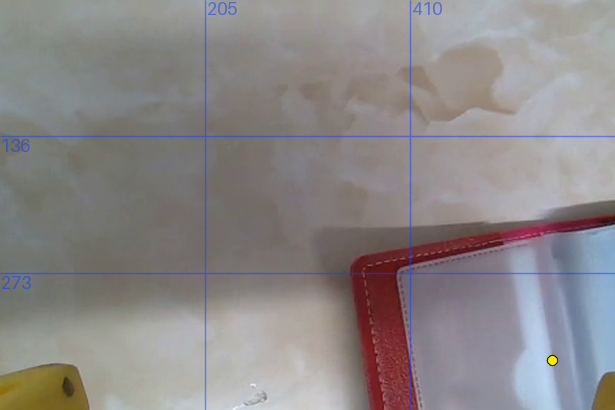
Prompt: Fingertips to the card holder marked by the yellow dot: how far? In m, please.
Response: 0.125

